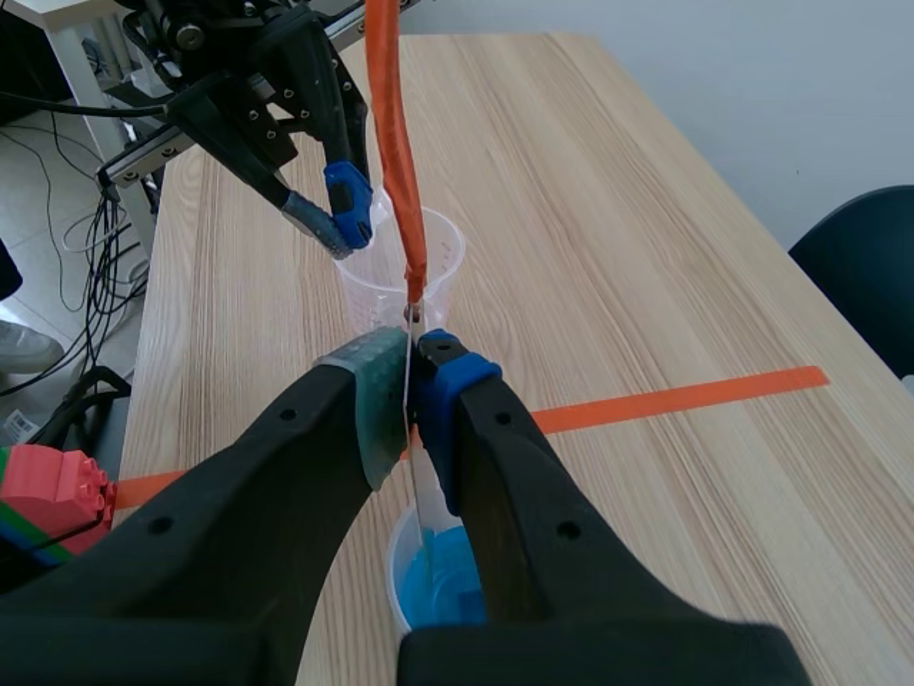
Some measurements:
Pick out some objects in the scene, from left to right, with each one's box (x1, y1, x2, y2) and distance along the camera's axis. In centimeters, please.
red plastic block: [0, 446, 107, 537], 31.7 cm
orange tape strip: [116, 366, 828, 509], 35.2 cm
clear plastic cup: [334, 192, 466, 334], 45.3 cm
clear plastic cup: [386, 497, 486, 637], 30.1 cm
black chair: [790, 186, 914, 379], 55.3 cm

